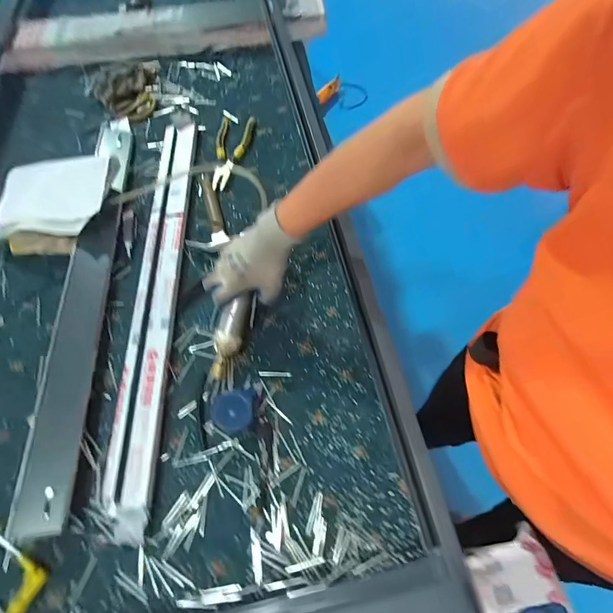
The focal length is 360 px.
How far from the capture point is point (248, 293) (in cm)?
54.2

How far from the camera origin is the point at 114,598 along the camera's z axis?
0.47 meters

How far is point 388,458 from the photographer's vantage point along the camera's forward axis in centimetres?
52.6

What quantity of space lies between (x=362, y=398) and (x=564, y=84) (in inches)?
17.71

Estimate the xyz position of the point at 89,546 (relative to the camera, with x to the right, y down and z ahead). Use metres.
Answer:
(-0.293, 0.324, 0.487)

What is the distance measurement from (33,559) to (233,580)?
266 millimetres

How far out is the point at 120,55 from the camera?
2.729ft

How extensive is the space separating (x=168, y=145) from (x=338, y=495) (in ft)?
2.41

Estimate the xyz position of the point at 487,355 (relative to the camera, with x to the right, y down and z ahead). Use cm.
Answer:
(20.9, 5.6, 41.8)

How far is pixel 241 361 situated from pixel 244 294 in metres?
0.12

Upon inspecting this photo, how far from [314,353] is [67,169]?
1.788 feet

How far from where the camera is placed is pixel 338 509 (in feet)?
1.64

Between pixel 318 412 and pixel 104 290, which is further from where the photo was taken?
pixel 104 290

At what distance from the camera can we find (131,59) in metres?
0.85

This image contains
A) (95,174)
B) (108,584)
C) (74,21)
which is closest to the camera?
(108,584)

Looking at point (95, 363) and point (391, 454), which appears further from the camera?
point (95, 363)

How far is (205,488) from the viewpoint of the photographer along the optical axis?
20.37 inches

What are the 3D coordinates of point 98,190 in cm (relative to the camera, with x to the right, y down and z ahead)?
(-37.3, -20.8, 64.8)

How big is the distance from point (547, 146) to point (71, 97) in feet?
3.06

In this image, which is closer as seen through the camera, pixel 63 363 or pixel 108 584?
pixel 108 584

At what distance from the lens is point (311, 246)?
671 mm

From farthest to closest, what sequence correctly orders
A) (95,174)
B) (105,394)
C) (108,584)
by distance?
1. (95,174)
2. (105,394)
3. (108,584)

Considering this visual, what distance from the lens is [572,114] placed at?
216 mm
